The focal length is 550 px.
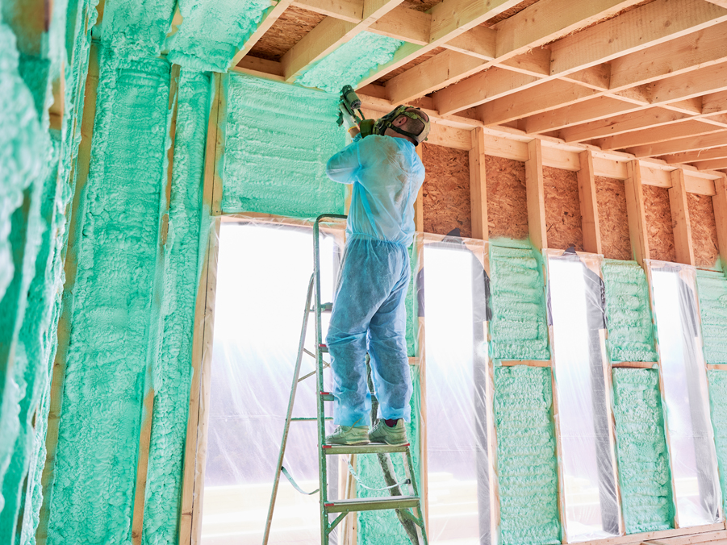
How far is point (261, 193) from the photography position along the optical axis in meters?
3.23

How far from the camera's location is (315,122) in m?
3.44

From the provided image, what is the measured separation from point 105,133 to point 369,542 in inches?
105

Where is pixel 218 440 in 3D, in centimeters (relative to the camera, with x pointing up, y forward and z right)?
(-88, 290, -76)

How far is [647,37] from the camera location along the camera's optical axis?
9.12 ft

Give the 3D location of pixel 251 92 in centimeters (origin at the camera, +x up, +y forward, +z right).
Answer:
(107, 329, -66)

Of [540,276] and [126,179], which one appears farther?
[540,276]

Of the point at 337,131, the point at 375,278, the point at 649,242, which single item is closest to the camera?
the point at 375,278

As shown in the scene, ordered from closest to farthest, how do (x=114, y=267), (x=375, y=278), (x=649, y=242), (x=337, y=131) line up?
(x=375, y=278), (x=114, y=267), (x=337, y=131), (x=649, y=242)

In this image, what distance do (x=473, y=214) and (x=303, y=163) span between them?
1303 millimetres

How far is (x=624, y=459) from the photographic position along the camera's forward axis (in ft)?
13.0

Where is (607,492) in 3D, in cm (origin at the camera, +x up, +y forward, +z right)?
(-158, 387, 174)

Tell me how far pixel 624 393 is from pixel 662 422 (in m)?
0.41

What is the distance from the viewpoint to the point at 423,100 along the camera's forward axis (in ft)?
12.8

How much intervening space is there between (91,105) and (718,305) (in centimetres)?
498

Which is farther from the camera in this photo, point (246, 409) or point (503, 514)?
point (503, 514)

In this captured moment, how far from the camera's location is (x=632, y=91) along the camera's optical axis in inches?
136

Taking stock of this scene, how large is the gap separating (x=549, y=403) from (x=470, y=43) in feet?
7.98

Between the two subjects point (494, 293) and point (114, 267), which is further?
point (494, 293)

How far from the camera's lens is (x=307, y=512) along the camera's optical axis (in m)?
3.01

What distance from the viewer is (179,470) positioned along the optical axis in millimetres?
2787

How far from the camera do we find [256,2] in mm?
2671

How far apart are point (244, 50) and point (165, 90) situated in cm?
51
